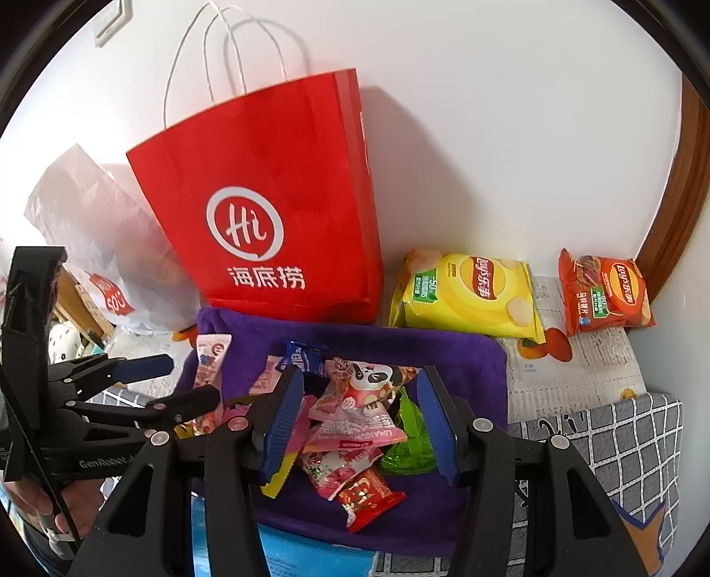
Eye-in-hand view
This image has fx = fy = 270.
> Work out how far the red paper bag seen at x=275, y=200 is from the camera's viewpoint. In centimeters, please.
Its depth is about 20.5cm.
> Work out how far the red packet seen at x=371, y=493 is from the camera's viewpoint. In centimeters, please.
Its depth is about 17.7cm.
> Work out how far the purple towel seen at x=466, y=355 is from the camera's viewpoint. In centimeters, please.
Its depth is about 25.5cm.
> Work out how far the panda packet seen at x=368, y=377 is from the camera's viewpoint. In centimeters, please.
Its depth is about 19.9cm.
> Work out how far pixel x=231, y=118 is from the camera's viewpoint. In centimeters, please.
Its depth is about 15.0cm.
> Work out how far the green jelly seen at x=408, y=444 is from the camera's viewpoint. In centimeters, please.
Its depth is about 18.3cm.
